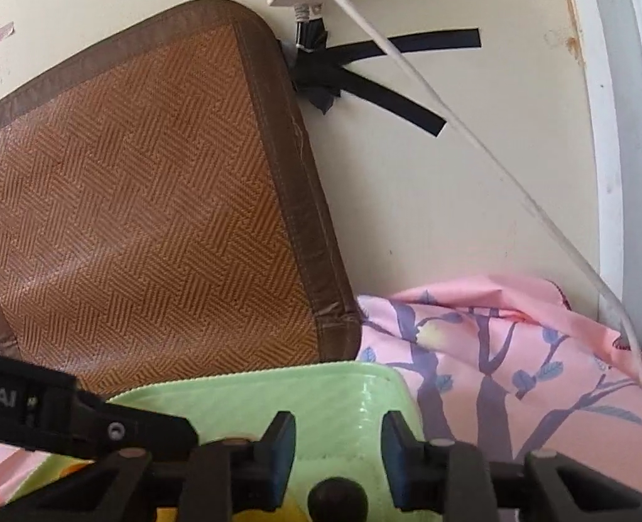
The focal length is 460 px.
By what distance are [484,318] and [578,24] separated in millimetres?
292

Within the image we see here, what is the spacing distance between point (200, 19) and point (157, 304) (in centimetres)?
24.8

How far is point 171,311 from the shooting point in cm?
39.5

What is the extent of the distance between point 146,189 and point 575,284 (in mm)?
400

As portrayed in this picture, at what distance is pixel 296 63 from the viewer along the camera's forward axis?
1.197 feet

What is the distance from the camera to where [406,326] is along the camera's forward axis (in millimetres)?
363

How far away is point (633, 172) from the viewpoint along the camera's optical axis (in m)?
0.335

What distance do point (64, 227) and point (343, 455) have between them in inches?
12.85

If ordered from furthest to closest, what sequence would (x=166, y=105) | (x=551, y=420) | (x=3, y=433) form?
(x=166, y=105), (x=551, y=420), (x=3, y=433)

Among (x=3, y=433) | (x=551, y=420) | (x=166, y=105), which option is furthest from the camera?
(x=166, y=105)

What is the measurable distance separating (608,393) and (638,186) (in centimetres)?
20.2

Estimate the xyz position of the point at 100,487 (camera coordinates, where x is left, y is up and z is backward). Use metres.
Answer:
(0.042, -0.041, -0.074)

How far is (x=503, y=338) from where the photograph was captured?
353mm

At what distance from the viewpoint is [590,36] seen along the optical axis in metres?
0.336

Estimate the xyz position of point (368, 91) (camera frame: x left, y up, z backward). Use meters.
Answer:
(-0.039, 0.143, -0.375)

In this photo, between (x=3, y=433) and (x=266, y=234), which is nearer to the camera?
(x=3, y=433)

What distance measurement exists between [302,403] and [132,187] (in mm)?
248

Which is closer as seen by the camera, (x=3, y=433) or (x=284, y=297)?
(x=3, y=433)

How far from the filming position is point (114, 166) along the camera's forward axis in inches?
14.83

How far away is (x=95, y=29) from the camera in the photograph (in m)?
0.366

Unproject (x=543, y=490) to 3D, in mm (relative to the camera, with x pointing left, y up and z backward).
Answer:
(-39, -39, -68)

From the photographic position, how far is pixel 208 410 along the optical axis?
0.822 ft

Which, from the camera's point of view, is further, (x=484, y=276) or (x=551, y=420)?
(x=484, y=276)
